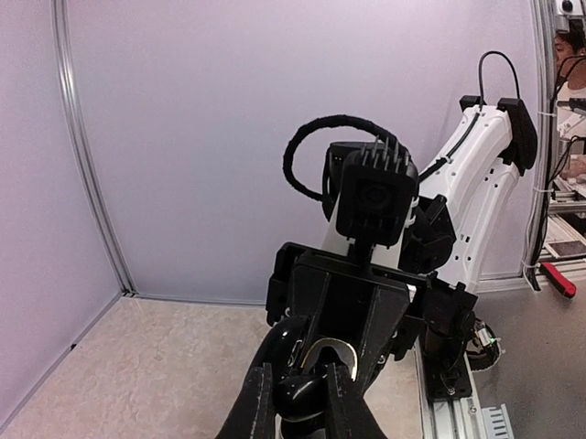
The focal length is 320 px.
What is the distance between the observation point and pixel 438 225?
0.972 ft

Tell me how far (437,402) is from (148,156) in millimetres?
725

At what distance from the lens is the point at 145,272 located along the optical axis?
80.5 centimetres

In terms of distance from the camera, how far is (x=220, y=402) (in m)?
0.446

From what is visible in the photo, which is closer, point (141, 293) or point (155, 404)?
point (155, 404)

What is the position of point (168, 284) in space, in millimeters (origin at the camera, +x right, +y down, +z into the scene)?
(-334, 172, 805)

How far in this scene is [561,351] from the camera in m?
0.387

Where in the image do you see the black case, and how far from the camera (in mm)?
(304, 400), 85 mm

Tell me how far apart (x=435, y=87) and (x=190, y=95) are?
1.529ft

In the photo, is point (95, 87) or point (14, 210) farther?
point (95, 87)

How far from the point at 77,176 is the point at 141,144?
0.685 feet

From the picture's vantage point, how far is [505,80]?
1.537ft

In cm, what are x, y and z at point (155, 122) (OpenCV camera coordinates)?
(-29.7, -21.0, 62.9)

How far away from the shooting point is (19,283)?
0.492 meters

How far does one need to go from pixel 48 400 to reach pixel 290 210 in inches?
25.01

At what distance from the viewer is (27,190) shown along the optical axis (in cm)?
52.9

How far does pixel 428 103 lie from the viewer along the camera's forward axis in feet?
1.706

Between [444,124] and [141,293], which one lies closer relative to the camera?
[444,124]
